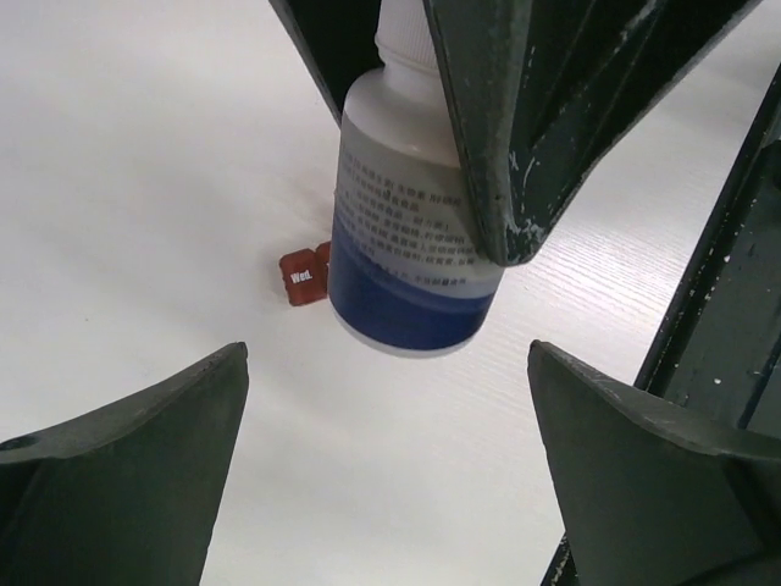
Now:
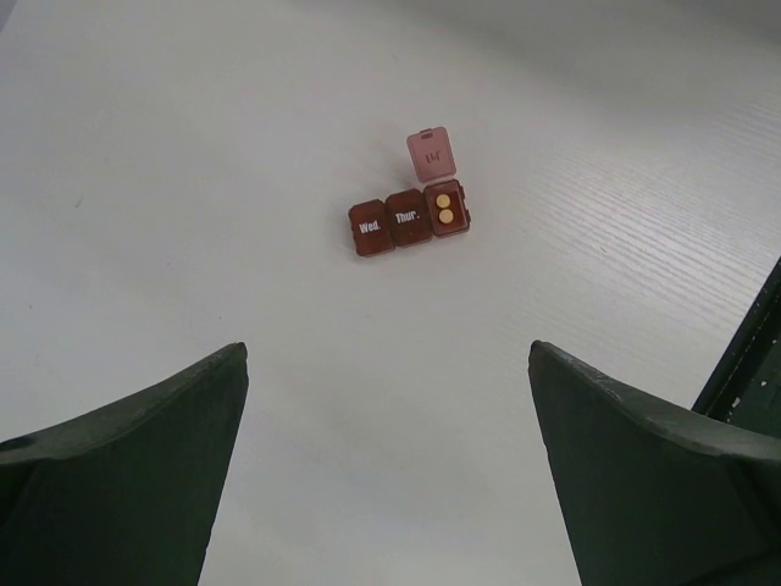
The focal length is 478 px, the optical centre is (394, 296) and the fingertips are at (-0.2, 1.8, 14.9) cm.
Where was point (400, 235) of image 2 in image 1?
[332, 283]
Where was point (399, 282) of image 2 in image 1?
[333, 329]
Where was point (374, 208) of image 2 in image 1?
[304, 257]
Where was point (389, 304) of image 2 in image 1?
[325, 351]
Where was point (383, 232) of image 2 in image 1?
[315, 281]
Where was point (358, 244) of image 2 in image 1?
[290, 294]
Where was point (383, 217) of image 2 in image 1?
[314, 266]
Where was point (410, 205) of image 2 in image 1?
[340, 255]
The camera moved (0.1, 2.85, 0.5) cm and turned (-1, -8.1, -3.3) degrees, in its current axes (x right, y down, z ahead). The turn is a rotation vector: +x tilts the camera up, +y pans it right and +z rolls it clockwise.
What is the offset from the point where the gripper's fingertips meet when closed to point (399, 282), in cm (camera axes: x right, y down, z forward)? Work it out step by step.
In image 1: (333, 329)
Lens distortion: small
Without the rotation = (333, 329) rotated by (1, 8.1, 3.3) degrees = (399, 319)
Shift in y = 319 − 282 = 37 px
Pixels from centre = 319 − 296 = 23 px
Depth = (focal length × move down − pixels from centre × move ahead) ÷ shift = (478 × 2.85 − 23 × 0.5) ÷ 37 = (1362.3 − 11.5) ÷ 37 = 1350.8 ÷ 37 = 36.5 cm
Right of the camera = (x − centre x) × depth ÷ focal length = (399 − 394) × 36.5 ÷ 478 = 0.4 cm
Down from the camera = (y − centre y) × depth ÷ focal length = (282 − 296) × 36.5 ÷ 478 = -1.1 cm
Offset = (right, down, depth) − fingertips = (0.4, -1.1, 36.5) − (-0.2, 1.8, 14.9) = (0.6, -2.9, 21.6) cm
Is that point where the fingertips would close? no
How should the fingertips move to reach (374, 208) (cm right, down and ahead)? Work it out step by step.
In image 1: (304, 257)
Lens distortion: small
Without the rotation = (304, 257) rotated by (1, 8.1, 3.3) degrees = (375, 246)
Shift in y = 246 − 208 = 38 px
Pixels from centre = 246 − 296 = -50 px
Depth = (focal length × move down − pixels from centre × move ahead) ÷ shift = (478 × 2.85 − (-50) × 0.5) ÷ 38 = (1362.3 − (-25)) ÷ 38 = 1387.3 ÷ 38 = 36.5 cm
Right of the camera = (x − centre x) × depth ÷ focal length = (374 − 394) × 36.5 ÷ 478 = -1.5 cm
Down from the camera = (y − centre y) × depth ÷ focal length = (208 − 296) × 36.5 ÷ 478 = -6.7 cm
Offset = (right, down, depth) − fingertips = (-1.5, -6.7, 36.5) − (-0.2, 1.8, 14.9) = (-1.3, -8.5, 21.6) cm
Is that point where the fingertips would close? no
